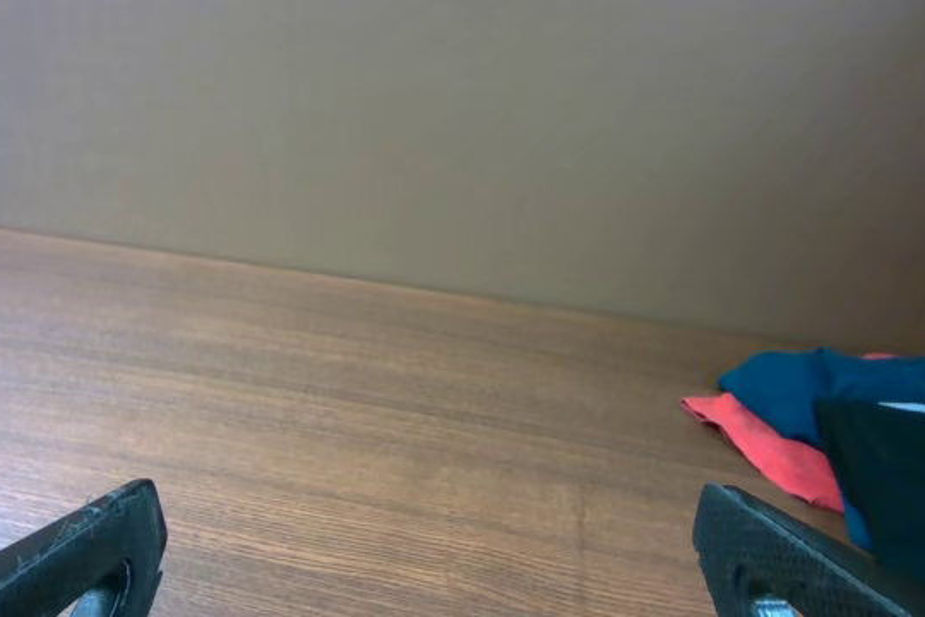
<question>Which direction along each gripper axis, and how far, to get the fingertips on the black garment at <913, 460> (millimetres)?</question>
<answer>301 millimetres right, 164 millimetres down, 210 millimetres forward</answer>
